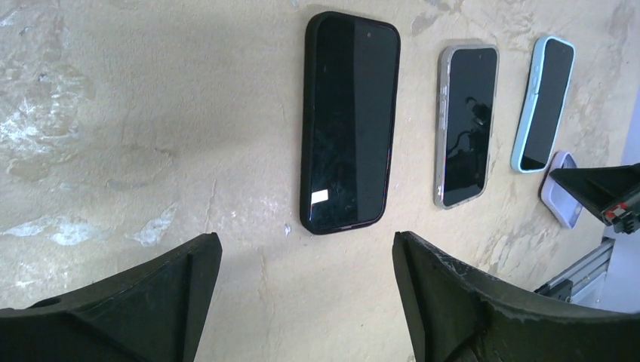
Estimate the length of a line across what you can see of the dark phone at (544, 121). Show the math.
Real size ≈ 14.6 cm
Edges: (535, 169), (561, 42)
Size in the image = √((561 - 535)² + (169 - 42)²) = 130 px
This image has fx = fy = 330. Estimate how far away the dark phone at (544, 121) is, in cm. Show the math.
Distance from the camera = focal length × real size / size in the image = 330 × 14.6 / 130 = 37.1 cm
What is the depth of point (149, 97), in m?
0.17
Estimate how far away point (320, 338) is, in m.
0.28
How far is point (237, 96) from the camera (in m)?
0.19
